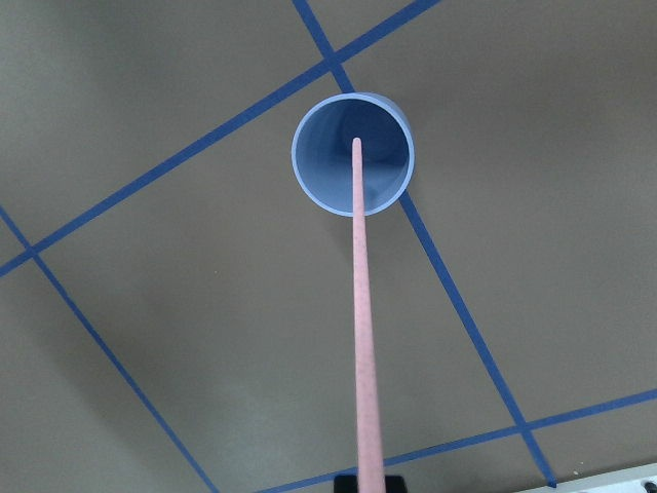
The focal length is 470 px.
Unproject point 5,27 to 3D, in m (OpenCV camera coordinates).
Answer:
(-0.298, -0.201, 0.434)

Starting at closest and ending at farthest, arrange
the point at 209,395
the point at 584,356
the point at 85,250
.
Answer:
the point at 584,356, the point at 85,250, the point at 209,395

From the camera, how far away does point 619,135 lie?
0.35 meters

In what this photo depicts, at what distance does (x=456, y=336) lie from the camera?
0.45 m

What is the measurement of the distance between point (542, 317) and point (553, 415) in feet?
0.36

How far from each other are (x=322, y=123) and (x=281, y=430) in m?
0.37

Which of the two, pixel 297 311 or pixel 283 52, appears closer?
pixel 283 52

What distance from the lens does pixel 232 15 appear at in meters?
0.39

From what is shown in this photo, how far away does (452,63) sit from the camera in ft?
1.19

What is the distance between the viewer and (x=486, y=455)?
499mm

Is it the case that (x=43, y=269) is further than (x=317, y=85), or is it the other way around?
(x=43, y=269)

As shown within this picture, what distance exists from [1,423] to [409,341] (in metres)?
0.60

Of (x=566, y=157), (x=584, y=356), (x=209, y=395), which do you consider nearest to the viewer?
(x=566, y=157)

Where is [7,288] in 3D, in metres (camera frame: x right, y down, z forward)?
(-0.384, 0.051, 0.564)

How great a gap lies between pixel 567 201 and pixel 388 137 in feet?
0.50

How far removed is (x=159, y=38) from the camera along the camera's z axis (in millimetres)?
406

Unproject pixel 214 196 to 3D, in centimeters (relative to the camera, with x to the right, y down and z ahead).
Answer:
(-11.0, -4.6, 45.3)

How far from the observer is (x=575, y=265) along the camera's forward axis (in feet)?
1.31

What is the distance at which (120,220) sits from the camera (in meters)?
0.49

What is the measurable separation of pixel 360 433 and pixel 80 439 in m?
0.65

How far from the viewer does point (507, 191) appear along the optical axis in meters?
0.39

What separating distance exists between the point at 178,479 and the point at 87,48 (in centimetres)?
52.8

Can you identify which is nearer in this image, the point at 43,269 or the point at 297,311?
the point at 297,311
